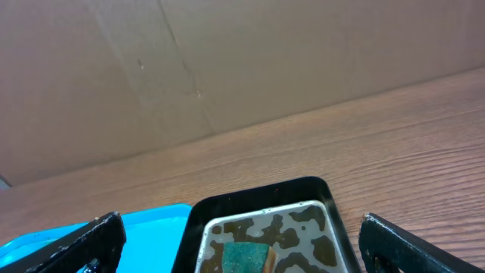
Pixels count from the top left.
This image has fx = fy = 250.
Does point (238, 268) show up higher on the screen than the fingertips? no
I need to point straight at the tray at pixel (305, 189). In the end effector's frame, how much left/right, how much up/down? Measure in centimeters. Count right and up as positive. (+8.5, -12.9)
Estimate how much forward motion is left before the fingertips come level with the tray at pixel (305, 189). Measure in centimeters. 19.5
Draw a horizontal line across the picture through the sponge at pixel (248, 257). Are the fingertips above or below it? above
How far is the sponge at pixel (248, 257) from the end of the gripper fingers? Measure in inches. 7.4
